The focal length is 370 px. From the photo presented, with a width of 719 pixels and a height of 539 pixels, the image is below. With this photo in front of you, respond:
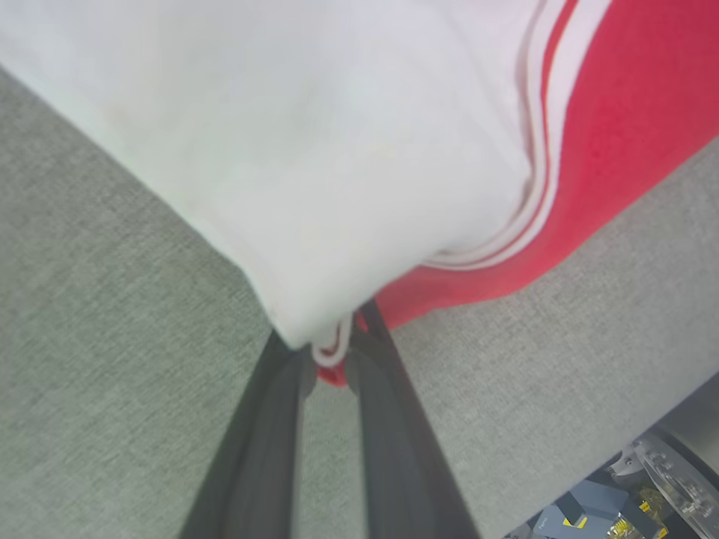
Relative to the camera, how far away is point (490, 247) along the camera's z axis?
0.115m

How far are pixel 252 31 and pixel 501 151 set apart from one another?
7.4cm

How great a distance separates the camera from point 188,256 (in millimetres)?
103

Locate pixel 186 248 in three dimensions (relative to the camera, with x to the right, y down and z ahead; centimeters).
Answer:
(-5.0, -0.6, 10.2)

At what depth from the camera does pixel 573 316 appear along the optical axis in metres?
0.133

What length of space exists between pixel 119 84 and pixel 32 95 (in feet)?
0.078

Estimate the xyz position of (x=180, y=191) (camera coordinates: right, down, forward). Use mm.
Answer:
(-49, -22, 98)

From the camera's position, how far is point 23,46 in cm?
8.3

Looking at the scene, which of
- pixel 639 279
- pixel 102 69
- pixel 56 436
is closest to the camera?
pixel 102 69

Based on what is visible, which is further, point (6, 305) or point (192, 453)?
point (192, 453)

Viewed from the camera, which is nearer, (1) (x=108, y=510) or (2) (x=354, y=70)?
(2) (x=354, y=70)

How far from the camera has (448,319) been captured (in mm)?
124

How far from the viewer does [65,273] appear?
0.326 ft

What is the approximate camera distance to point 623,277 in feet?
0.430

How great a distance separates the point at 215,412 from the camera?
0.118 meters

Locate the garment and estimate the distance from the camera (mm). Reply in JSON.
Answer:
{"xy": [334, 150], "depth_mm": 97}

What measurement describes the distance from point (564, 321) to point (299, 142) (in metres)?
0.110

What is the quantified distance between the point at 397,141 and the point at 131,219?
0.251 feet
